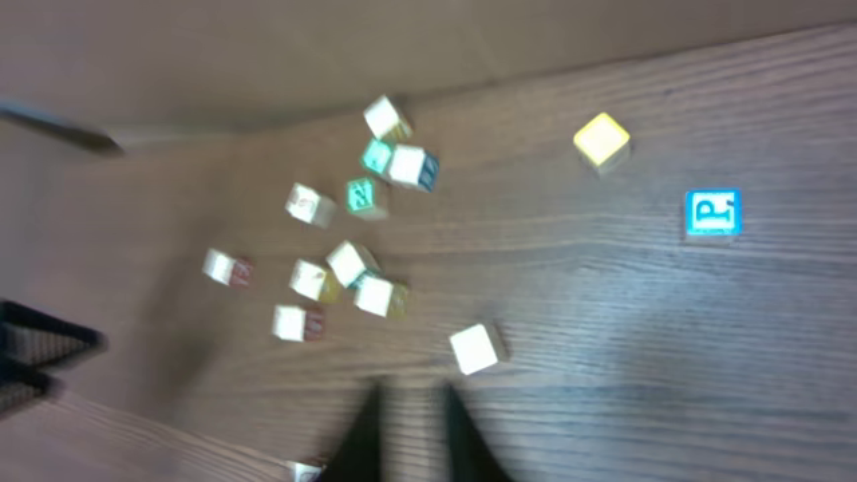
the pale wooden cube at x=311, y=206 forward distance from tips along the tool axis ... 34.0 centimeters
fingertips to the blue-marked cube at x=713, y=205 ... 26.9 centimeters
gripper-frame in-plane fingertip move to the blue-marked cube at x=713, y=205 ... right by 18.6 centimeters, then down by 2.5 centimeters
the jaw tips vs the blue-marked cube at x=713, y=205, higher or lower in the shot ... lower
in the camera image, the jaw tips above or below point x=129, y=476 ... above
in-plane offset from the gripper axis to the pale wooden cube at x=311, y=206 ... left by 11.7 centimeters, then down by 8.1 centimeters
